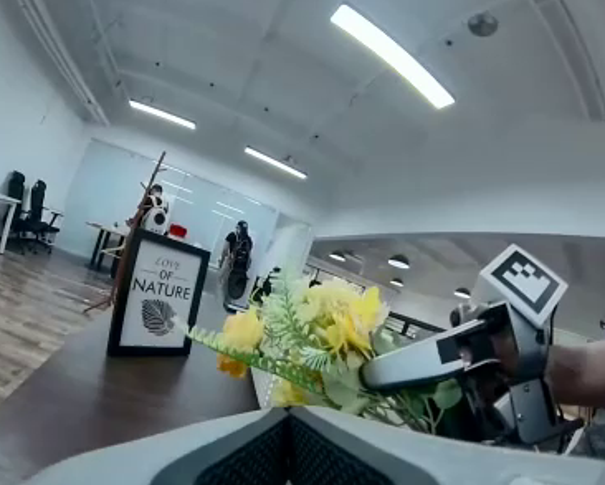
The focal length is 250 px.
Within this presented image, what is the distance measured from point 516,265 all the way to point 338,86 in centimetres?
394.2

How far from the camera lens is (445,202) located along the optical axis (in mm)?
3166

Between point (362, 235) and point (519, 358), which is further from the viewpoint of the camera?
point (362, 235)

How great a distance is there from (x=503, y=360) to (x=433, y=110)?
3.829 meters

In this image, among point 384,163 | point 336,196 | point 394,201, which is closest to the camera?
point 394,201

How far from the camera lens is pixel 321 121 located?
4200mm

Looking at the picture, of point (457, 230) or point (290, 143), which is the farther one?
point (290, 143)

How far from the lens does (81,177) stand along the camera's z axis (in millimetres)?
3868

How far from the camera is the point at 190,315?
42.7 cm

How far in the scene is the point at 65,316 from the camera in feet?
5.440

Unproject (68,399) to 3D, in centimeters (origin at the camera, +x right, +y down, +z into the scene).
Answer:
(-25.2, 15.8, 17.0)

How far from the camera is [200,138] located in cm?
499.8

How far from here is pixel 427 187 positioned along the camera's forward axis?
3.499 meters

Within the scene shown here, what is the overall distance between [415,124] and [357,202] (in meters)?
1.776

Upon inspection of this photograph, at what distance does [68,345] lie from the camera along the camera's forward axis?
10.44 inches

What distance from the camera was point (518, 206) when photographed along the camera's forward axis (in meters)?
2.293

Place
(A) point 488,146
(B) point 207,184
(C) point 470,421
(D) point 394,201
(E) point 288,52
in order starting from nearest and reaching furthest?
(C) point 470,421, (A) point 488,146, (E) point 288,52, (D) point 394,201, (B) point 207,184

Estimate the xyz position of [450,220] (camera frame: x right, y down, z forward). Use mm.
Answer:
(1904, -321, 3022)

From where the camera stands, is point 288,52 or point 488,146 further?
point 288,52

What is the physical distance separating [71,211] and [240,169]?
11.370 feet

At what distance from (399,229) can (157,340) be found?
12.579ft

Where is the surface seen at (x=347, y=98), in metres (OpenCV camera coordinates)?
(0.675, -2.146, 3.540)

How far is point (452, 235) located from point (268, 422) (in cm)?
355.4
